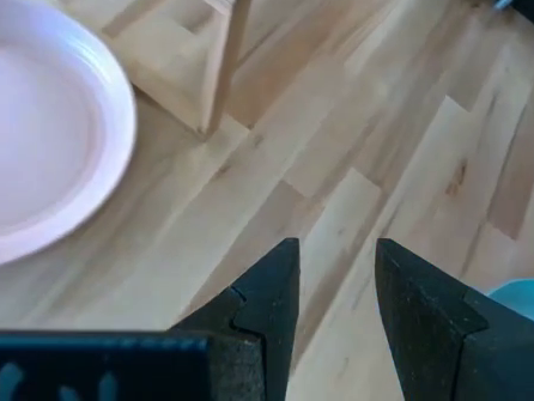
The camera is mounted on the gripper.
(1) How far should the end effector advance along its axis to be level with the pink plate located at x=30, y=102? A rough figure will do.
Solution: About 19 cm along the axis.
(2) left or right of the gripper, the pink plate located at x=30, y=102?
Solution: Hmm, left.
